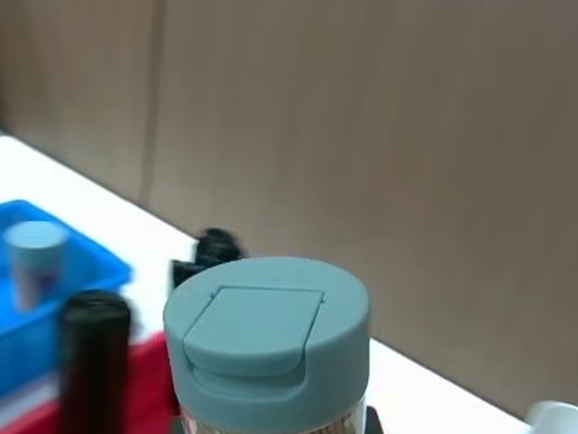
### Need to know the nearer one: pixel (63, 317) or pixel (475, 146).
pixel (63, 317)

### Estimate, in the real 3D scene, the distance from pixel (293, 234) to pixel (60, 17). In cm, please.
42.4 centimeters

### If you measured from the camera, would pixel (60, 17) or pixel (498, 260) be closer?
pixel (498, 260)

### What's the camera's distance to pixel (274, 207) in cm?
62.7 centimeters

